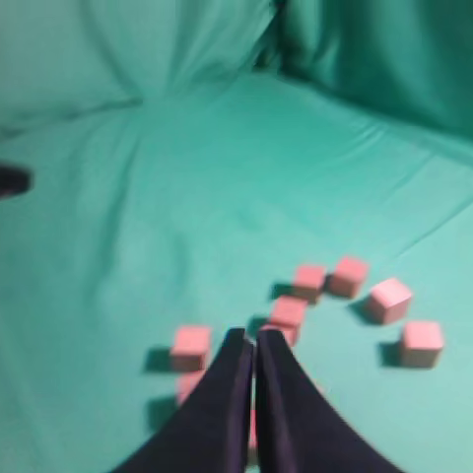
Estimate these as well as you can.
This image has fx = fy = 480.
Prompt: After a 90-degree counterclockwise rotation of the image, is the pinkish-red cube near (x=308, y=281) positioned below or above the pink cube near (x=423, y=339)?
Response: below

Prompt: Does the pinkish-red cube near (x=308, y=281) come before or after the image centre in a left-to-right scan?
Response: after

